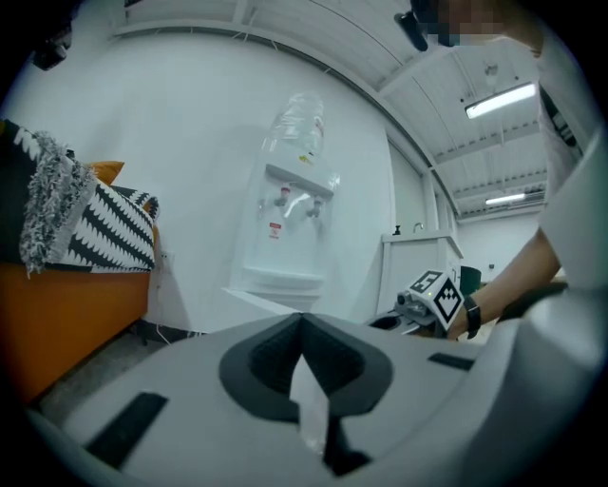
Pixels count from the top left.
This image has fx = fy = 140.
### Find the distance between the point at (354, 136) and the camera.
From the viewpoint of this photo, the point at (354, 136) is 1.080 meters away.

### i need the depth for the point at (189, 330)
The z-distance from the camera to the point at (189, 330) is 0.484 meters.

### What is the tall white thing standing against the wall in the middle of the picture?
A water dispenser

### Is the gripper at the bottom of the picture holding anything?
A thin whitish strip, apparently

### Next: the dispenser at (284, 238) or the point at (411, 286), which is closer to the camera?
When the dispenser at (284, 238) and the point at (411, 286) are compared by distance to the camera, the closer is the point at (411, 286).

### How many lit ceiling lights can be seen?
There are two lit ceiling lights.

